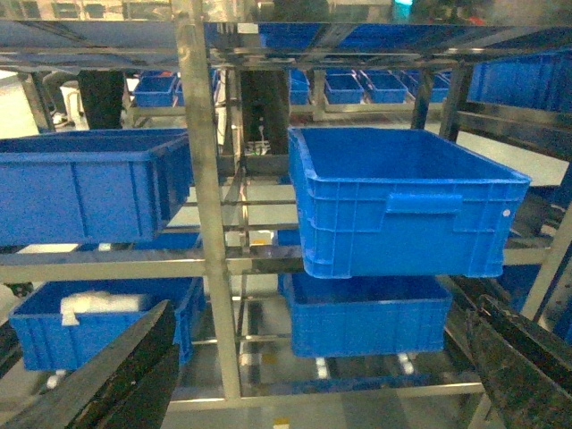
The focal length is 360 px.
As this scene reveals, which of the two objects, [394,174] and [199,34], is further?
[394,174]

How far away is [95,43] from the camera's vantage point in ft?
2.061

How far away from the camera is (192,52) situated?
49.6cm

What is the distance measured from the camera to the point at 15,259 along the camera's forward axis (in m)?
0.635

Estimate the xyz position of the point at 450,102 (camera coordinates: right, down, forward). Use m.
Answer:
(0.524, -0.408, 1.212)

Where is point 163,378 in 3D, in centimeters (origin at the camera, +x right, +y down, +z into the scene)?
(-3.3, 4.0, 9.2)

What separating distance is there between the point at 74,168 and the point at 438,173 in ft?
2.371

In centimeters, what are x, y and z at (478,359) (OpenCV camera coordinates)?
(5.0, 3.7, 9.7)

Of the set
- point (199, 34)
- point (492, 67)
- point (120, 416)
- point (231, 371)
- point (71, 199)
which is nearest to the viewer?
point (120, 416)

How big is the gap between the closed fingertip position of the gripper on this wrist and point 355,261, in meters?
0.453

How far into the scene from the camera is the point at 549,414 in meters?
0.071

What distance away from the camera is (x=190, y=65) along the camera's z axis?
50.5 centimetres

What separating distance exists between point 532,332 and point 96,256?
694 mm

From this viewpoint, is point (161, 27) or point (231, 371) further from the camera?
point (231, 371)

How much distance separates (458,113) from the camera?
121.9 cm

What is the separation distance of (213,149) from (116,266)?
278mm

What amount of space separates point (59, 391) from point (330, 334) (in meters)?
0.911

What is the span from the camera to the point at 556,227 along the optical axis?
708mm

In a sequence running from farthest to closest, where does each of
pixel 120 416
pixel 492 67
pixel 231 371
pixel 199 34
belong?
pixel 492 67, pixel 231 371, pixel 199 34, pixel 120 416

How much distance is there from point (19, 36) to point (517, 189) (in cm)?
79.1

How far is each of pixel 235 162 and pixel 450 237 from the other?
0.908 metres

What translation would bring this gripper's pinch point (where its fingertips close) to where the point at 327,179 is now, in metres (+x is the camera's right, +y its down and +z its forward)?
(0.035, -0.082, 0.388)

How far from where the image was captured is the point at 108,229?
2.184ft

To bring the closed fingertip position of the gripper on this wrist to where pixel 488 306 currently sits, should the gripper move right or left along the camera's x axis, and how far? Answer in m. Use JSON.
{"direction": "right", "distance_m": 0.041}

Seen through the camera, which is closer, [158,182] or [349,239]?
[349,239]

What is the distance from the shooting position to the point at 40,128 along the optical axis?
3.871ft

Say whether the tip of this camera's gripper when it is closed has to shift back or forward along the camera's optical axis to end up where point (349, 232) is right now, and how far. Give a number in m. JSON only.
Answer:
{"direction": "forward", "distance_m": 0.420}
